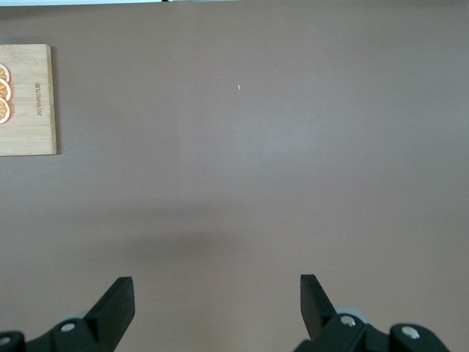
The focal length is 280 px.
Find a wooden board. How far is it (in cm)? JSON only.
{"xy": [27, 102], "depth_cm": 61.2}
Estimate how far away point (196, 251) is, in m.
0.650
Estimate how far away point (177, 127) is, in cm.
63.4
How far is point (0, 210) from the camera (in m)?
0.638
